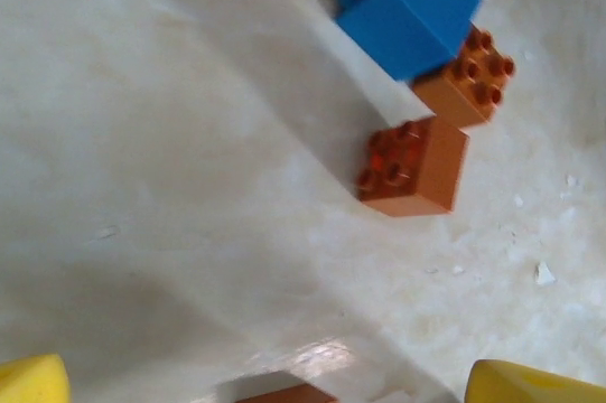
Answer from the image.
Euclidean distance to the blue brick seen at column 411, row 9 from fingertips: 13.5 centimetres.
